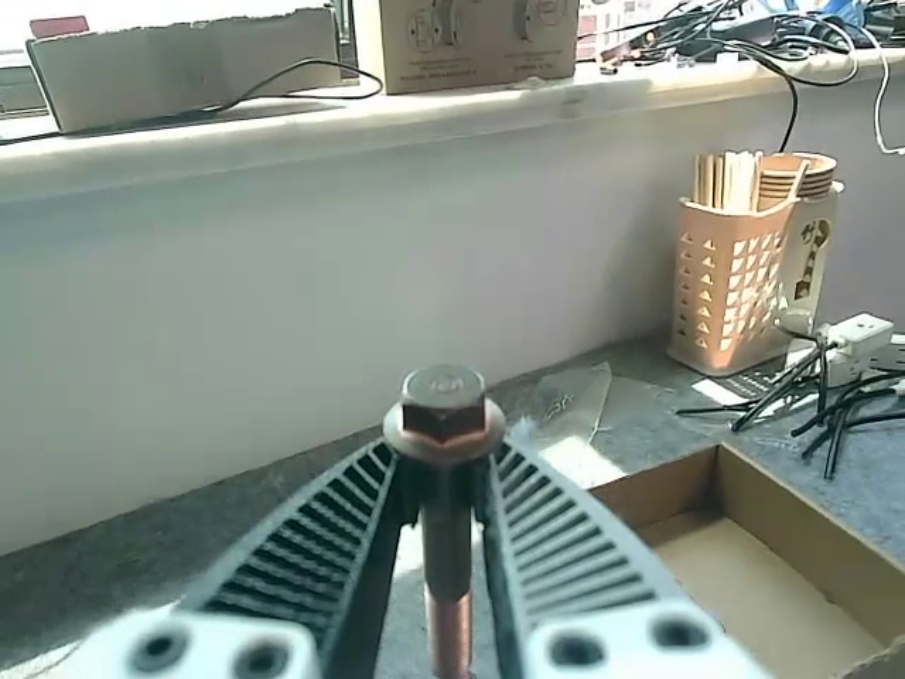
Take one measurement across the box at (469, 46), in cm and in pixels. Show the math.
Physical span ~ 19.0 cm
Opposite edges: (358, 46), (574, 46)
Span in pixels = 574 - 358 = 216 px
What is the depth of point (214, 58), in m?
0.403
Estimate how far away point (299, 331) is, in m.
0.499
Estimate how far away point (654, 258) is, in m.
0.667
